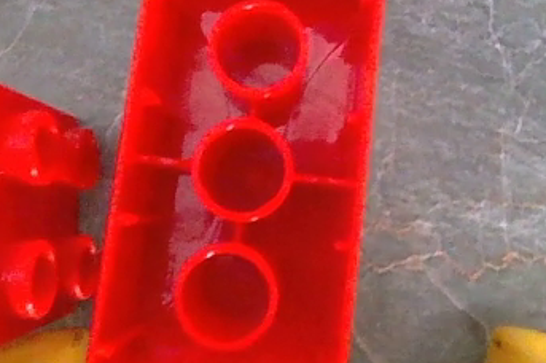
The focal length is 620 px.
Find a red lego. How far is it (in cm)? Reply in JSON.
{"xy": [225, 311], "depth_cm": 8.6}
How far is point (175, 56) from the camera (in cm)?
9.5
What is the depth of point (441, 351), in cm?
9.6
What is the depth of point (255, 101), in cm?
8.1
